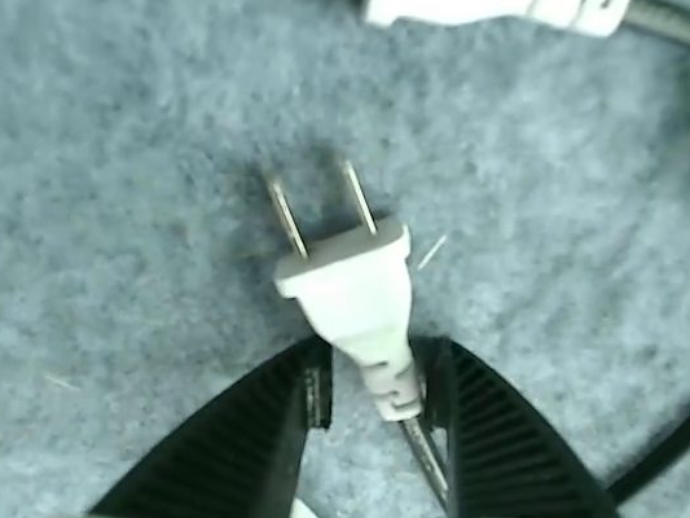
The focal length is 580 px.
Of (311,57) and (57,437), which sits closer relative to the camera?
(311,57)

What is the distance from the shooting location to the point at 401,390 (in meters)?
0.115

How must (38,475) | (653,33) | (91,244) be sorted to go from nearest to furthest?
(653,33)
(91,244)
(38,475)

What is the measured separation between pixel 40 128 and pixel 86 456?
7.2 centimetres

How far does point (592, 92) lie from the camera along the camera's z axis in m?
0.095

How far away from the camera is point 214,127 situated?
99 millimetres

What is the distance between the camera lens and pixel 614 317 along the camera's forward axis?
113 mm

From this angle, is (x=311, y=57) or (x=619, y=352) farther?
(x=619, y=352)

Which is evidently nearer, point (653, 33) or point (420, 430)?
point (653, 33)

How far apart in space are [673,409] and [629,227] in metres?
0.046

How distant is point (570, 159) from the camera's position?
10.0 cm

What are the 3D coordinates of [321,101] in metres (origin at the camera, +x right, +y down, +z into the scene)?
(-0.004, -0.026, 0.097)

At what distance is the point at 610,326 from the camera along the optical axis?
11.4 centimetres

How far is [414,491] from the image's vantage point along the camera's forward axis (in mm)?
135

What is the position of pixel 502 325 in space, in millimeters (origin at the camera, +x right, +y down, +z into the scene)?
(31, 13, 115)

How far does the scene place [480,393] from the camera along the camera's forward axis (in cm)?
10.3

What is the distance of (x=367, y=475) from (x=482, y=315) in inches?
1.87

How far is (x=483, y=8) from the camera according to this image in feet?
0.271

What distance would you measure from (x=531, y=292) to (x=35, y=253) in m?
0.093

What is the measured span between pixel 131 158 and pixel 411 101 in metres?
0.049

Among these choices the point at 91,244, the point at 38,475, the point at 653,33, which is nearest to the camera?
the point at 653,33

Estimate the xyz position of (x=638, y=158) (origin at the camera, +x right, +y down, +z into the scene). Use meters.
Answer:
(0.051, -0.017, 0.100)

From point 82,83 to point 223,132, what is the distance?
0.076 feet
